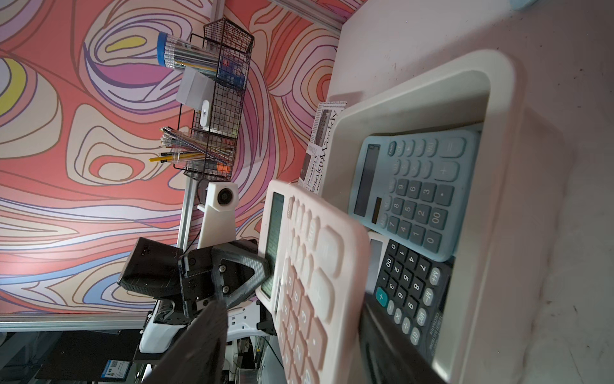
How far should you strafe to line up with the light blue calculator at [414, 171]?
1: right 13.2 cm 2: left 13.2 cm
1
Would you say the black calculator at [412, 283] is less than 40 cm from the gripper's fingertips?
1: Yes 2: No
1
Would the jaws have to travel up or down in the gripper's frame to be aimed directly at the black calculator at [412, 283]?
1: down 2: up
1
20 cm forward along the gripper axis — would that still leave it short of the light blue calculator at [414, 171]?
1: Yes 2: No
2
